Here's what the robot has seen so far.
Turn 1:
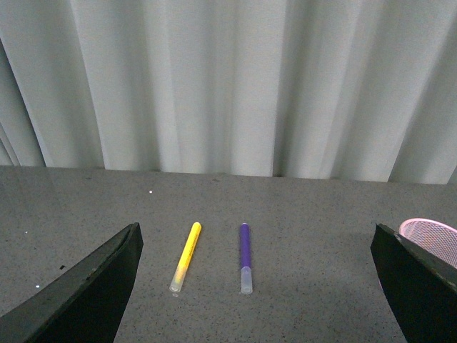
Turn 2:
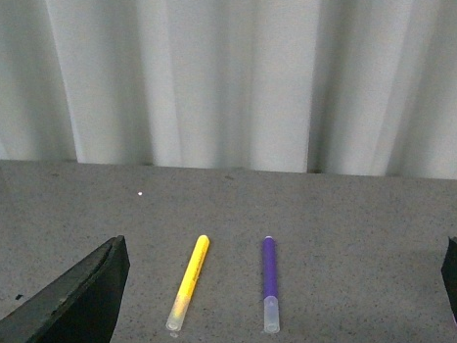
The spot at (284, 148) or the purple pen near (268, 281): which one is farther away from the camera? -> Ranking the spot at (284, 148) and the purple pen near (268, 281) by depth, the farther comes out as the spot at (284, 148).
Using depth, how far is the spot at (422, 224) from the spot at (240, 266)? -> The segment joining the spot at (422, 224) and the spot at (240, 266) has a length of 27.6 centimetres.
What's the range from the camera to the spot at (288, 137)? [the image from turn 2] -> The camera is separated from the spot at (288, 137) by 63.6 centimetres.
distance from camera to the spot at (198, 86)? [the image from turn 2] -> The distance between the camera and the spot at (198, 86) comes out to 59.3 centimetres.
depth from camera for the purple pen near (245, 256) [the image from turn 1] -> The distance from the camera to the purple pen near (245, 256) is 43.8 centimetres.
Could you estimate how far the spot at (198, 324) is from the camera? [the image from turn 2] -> Measured from the camera, the spot at (198, 324) is 39.9 centimetres away.
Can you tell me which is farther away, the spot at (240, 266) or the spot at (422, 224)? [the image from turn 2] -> Comparing the spot at (422, 224) and the spot at (240, 266), the more distant object is the spot at (422, 224).
